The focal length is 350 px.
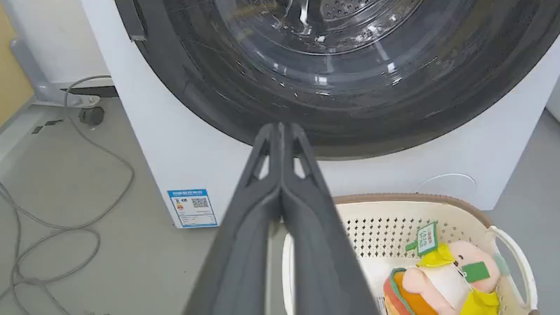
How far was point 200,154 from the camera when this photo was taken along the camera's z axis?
54.9 centimetres

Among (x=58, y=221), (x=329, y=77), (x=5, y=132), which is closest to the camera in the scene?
(x=329, y=77)

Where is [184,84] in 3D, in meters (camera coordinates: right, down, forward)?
(-0.118, -0.090, 0.421)

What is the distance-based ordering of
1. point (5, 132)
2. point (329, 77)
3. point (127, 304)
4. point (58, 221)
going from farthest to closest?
1. point (5, 132)
2. point (58, 221)
3. point (127, 304)
4. point (329, 77)

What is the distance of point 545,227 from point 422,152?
1.091 feet

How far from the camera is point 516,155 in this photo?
1.799ft

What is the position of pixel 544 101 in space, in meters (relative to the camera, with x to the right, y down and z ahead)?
(0.379, -0.078, 0.473)

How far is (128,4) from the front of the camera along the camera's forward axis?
34.5 centimetres

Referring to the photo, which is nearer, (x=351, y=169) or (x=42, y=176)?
(x=351, y=169)

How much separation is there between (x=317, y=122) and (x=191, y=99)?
0.17 m

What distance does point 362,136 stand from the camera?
477mm

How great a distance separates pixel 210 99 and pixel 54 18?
79.6cm

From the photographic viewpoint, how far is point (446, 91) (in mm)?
425

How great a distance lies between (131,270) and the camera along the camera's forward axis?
0.68m

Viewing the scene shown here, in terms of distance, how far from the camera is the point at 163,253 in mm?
696

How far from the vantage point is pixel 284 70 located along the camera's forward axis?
46.5cm

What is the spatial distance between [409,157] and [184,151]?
35.4 centimetres

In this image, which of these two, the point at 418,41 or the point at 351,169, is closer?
the point at 418,41

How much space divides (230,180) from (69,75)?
0.79 meters

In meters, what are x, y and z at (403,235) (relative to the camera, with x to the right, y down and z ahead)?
(0.202, 0.128, 0.587)

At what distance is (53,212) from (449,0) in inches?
34.76

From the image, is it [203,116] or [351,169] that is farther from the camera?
[351,169]

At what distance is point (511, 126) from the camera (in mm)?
504
